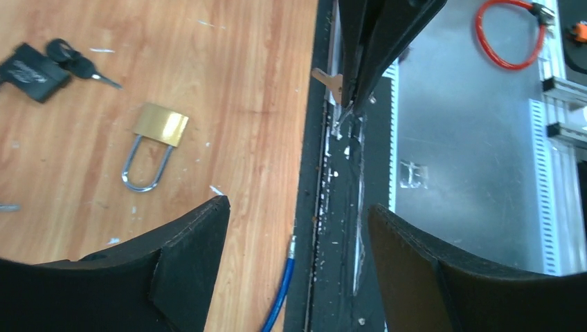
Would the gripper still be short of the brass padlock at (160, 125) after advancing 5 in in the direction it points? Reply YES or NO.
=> YES.
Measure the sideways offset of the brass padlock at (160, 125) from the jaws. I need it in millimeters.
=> About 184 mm to the left, I think.
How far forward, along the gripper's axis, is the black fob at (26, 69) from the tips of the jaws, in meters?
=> About 0.222 m.
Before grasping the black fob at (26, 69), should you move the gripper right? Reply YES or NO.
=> NO.
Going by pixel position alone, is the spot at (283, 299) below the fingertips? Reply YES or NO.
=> YES.
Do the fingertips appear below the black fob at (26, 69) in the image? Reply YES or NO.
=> YES.
